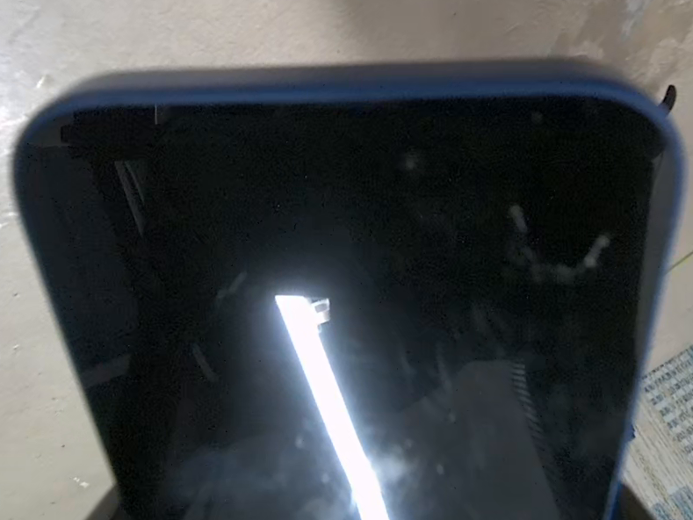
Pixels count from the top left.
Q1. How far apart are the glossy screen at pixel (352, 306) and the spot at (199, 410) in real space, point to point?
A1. ~2.7 cm

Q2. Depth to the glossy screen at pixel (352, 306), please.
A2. 7.2 cm.

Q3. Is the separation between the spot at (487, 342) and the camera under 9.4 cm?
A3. yes

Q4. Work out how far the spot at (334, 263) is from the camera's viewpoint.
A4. Its depth is about 6.9 cm.

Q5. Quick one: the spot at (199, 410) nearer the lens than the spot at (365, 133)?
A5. no

